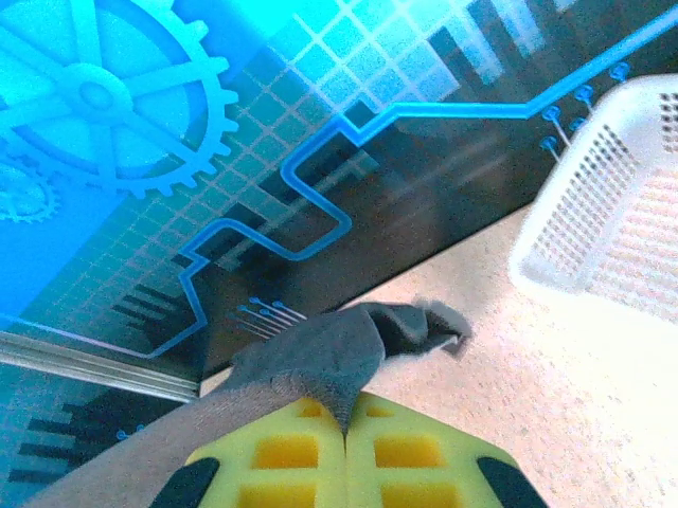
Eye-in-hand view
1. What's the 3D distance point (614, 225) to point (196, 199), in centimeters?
51.8 cm
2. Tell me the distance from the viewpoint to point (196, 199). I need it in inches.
21.5 in
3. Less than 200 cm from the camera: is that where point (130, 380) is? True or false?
true
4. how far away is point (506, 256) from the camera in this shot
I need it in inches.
22.6 in
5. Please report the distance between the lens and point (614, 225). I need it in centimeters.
48.3 cm
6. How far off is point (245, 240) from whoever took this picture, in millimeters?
615 mm
